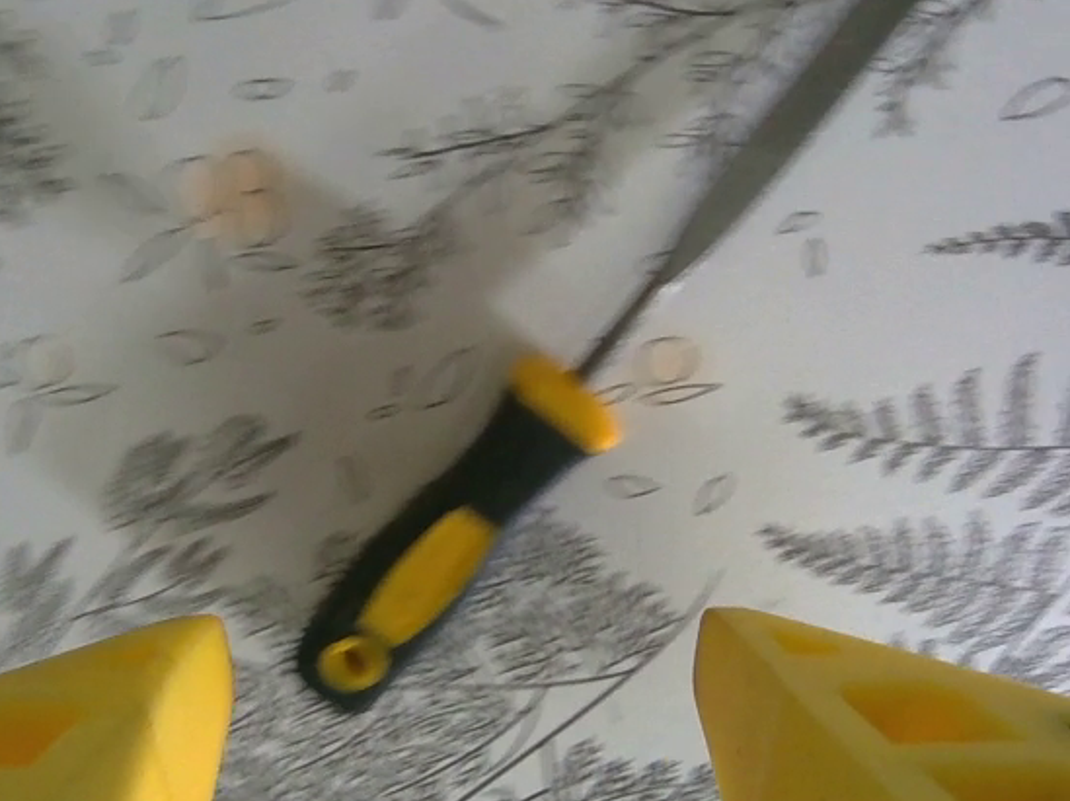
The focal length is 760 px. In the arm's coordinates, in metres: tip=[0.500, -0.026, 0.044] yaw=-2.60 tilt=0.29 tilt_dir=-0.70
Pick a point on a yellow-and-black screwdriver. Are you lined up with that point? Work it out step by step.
Yellow-and-black screwdriver: pixel (460, 548)
Where the gripper would land: (472, 605)
Gap right in the image: about -0.001 m
Gap up in the image: about 0.008 m
Image right, in the arm's axes = (cos(yaw), sin(yaw)) = (cos(-2.60), sin(-2.60)) = (-0.857, -0.516)
Image up, in the arm's axes = (-sin(yaw), cos(yaw)) = (0.516, -0.857)
Move = gap right * image right + gap up * image up = -0.001 * (-0.857, -0.516) + 0.008 * (0.516, -0.857) = (0.005, -0.006) m
Target = tip + move = (0.500, -0.026) + (0.005, -0.006) = (0.505, -0.032) m
Length of the move = sqrt(0.005^2 + (-0.006)^2) = 0.008 m
Lined up (within 0.02 m)? 0.008 < 0.02, so yes
